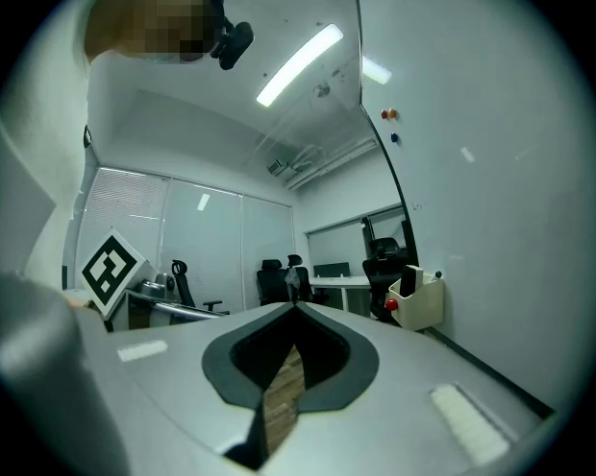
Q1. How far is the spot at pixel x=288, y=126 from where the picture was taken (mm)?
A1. 2181 mm

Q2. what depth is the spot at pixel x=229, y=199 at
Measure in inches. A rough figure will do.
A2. 90 in

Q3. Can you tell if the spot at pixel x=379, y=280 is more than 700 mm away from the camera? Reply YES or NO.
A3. YES

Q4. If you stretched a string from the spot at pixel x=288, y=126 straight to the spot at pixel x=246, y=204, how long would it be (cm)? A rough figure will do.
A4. 162 cm

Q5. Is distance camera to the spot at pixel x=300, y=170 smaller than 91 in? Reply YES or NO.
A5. NO

